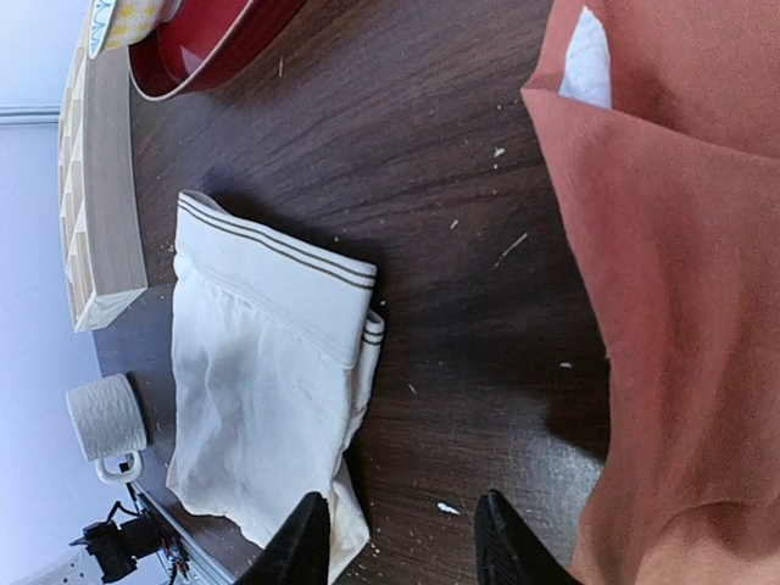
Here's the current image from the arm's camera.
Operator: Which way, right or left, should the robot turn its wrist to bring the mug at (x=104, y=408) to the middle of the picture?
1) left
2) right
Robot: 1
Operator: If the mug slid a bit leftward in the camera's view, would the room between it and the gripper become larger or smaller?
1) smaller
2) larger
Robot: 2
